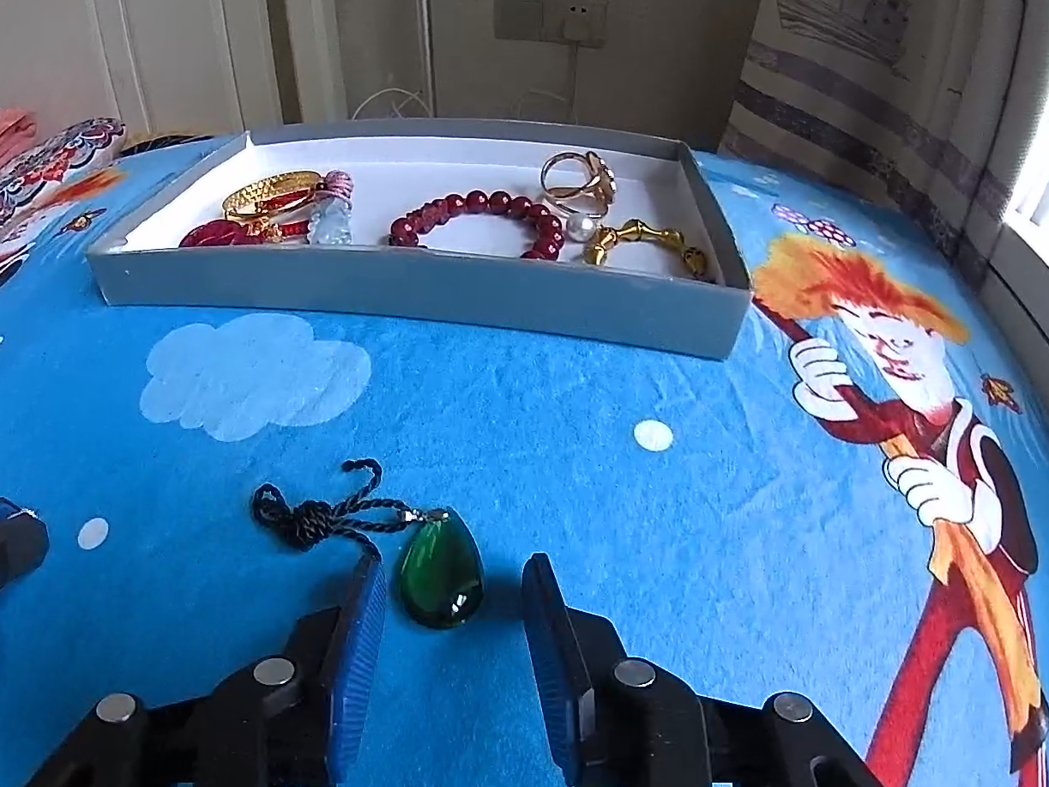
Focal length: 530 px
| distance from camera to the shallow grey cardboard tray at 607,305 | 17 cm |
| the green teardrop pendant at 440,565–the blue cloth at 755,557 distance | 9 cm |
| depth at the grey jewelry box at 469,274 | 18 cm |
